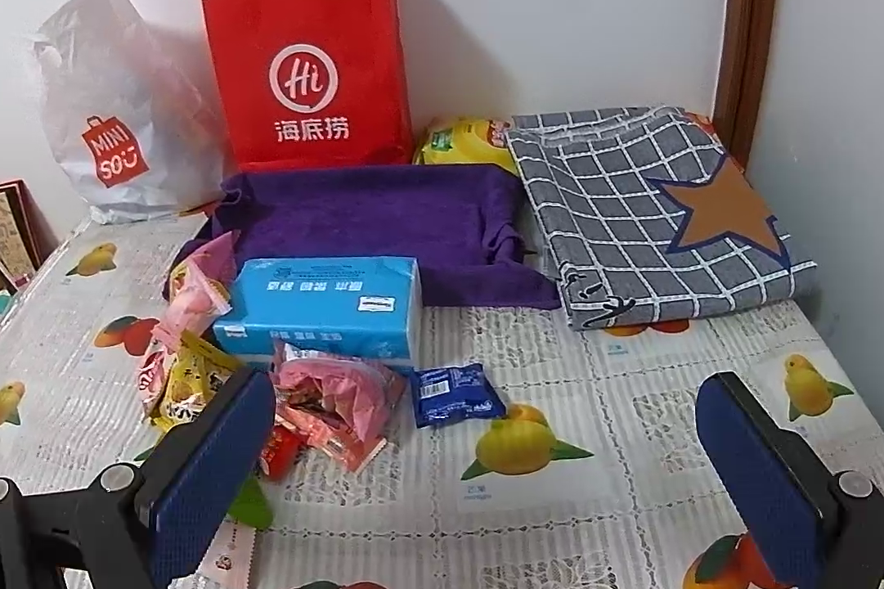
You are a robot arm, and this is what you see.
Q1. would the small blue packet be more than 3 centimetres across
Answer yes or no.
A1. yes

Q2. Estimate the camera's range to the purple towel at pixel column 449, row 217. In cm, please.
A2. Close to 55.2 centimetres.

